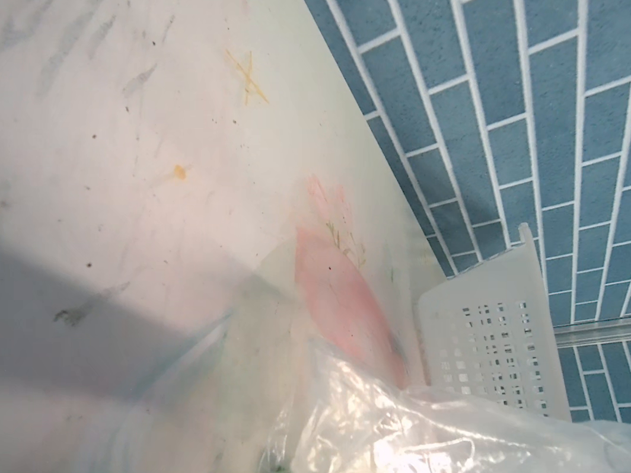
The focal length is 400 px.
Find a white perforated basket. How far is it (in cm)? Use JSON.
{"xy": [484, 315], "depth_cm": 32.8}
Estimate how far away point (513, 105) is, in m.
0.360
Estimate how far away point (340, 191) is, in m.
0.260
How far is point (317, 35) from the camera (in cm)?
27.0
